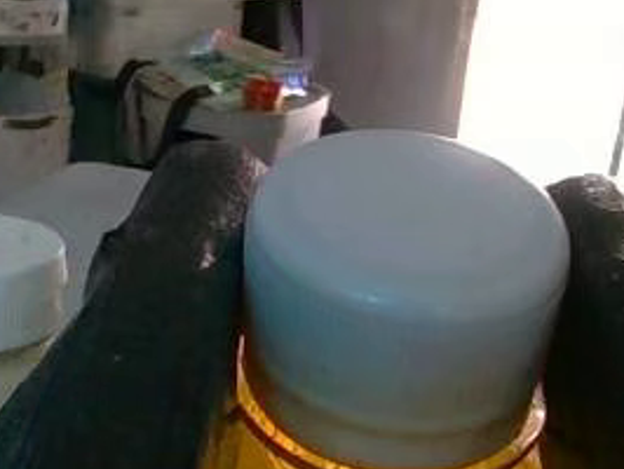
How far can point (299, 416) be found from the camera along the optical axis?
0.263ft

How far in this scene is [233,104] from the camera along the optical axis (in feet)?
5.330

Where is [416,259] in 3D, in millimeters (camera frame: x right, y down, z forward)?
(8, 2, 75)

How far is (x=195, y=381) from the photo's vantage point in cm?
6.5

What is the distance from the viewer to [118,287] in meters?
0.071

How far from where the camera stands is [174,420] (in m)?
0.061

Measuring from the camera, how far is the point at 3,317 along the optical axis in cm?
20.9

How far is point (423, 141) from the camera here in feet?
0.306

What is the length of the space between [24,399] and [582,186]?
54 millimetres

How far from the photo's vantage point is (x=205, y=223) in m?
0.080

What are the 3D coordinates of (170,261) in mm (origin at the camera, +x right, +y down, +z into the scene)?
(-11, 2, 75)

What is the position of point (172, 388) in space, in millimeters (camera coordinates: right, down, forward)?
(-9, 10, 63)

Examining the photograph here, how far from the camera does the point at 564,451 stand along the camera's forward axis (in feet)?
0.266
